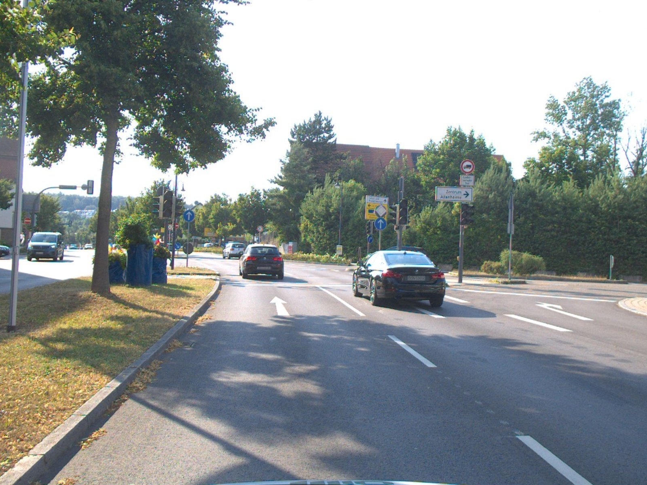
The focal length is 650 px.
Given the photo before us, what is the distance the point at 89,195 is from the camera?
63995mm

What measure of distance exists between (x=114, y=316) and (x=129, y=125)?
25.5 ft

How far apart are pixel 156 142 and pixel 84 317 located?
22.1ft

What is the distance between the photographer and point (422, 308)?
16.4m

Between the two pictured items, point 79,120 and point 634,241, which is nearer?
point 79,120

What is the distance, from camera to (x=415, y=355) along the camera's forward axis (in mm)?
9133

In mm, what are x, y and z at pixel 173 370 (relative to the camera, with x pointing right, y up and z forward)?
(-1811, -1475, 7845)

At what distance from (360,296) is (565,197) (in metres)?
29.3

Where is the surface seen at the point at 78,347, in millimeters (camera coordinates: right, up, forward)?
(-3281, -1344, 8658)

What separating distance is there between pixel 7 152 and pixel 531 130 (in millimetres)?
56555

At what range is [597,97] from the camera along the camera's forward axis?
69.8 meters

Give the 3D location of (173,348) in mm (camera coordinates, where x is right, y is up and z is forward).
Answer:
(-2149, -1446, 9305)

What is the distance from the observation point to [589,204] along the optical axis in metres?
43.4

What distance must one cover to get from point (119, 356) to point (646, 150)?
247 ft

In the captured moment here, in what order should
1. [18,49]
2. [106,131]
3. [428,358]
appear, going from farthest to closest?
[106,131] → [428,358] → [18,49]

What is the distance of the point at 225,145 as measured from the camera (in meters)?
17.1

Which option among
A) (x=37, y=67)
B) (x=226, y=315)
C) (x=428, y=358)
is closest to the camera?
(x=37, y=67)

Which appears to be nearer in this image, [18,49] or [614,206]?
[18,49]

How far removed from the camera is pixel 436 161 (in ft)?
219

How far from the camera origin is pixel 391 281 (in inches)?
622

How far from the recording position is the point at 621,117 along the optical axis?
2877 inches

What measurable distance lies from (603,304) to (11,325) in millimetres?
15410

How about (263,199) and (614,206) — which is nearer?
(614,206)
